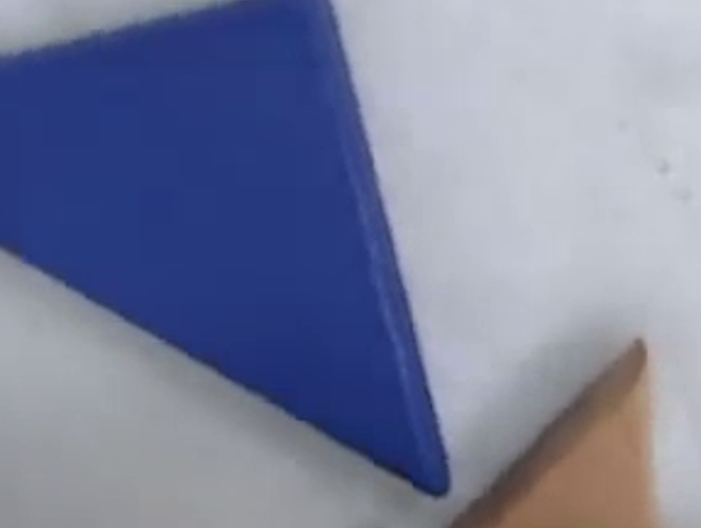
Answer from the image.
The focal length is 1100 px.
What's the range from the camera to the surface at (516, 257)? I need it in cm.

Around 10.1 cm.

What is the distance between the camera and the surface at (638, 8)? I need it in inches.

Around 3.7 in.

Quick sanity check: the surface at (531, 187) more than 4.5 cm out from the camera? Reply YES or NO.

YES

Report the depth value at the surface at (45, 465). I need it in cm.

About 11.2 cm.

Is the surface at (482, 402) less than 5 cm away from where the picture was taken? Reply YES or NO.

NO

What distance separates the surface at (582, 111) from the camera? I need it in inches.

That's 3.8 in.

